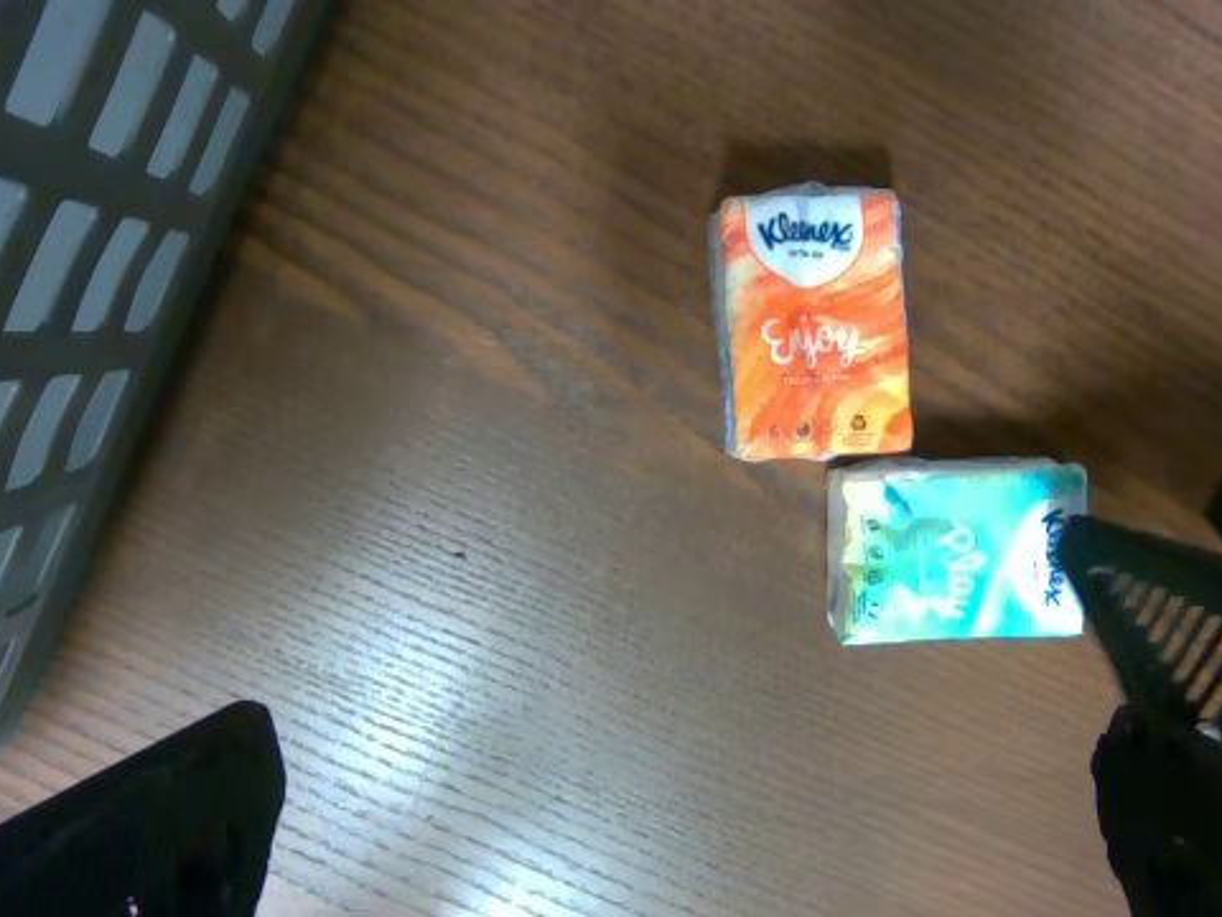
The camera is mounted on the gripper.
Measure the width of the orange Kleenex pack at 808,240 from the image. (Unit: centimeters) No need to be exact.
5 centimeters.
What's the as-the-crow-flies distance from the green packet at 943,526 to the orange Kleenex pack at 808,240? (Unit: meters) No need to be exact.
0.09 meters.
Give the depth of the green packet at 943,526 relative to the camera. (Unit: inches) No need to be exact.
9 inches.
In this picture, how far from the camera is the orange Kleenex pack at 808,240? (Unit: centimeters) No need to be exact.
23 centimeters.
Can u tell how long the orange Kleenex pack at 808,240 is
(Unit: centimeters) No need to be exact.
8 centimeters.
